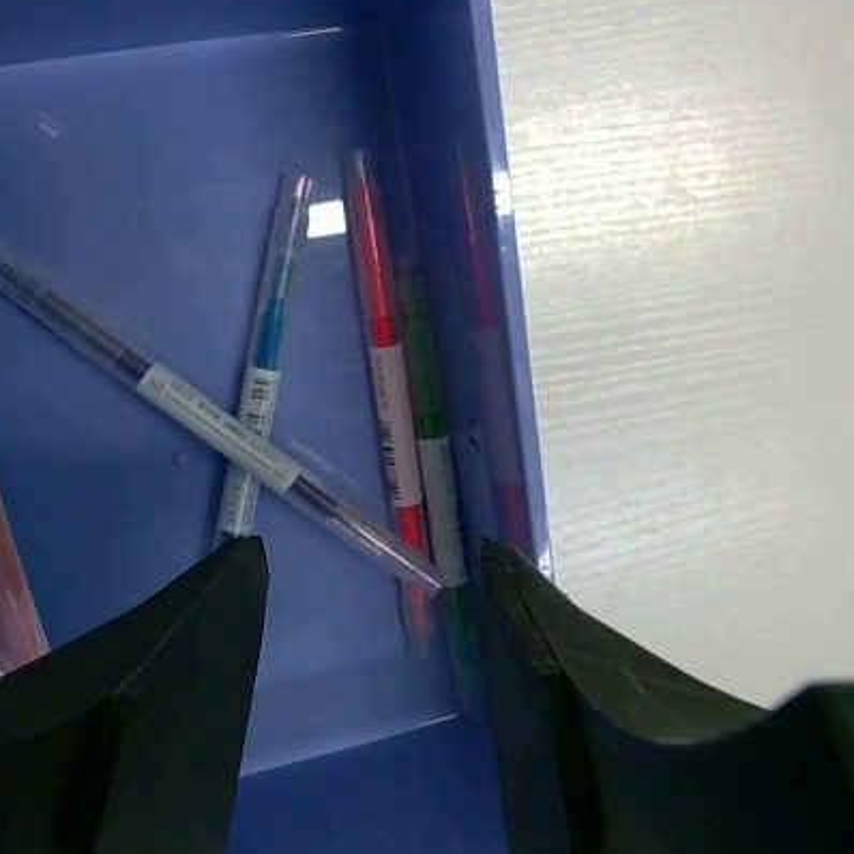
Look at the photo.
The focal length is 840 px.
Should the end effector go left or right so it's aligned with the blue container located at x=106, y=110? Hmm, left.
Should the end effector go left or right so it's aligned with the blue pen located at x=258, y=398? Hmm, left.
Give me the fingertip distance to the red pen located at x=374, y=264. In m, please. That's about 0.113 m.
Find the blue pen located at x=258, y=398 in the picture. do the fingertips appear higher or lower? In the picture, the fingertips appear lower than the blue pen located at x=258, y=398.
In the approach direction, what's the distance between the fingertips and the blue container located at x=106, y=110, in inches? 5.0 in or so.
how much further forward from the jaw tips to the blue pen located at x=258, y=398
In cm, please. The blue pen located at x=258, y=398 is 8.5 cm ahead.
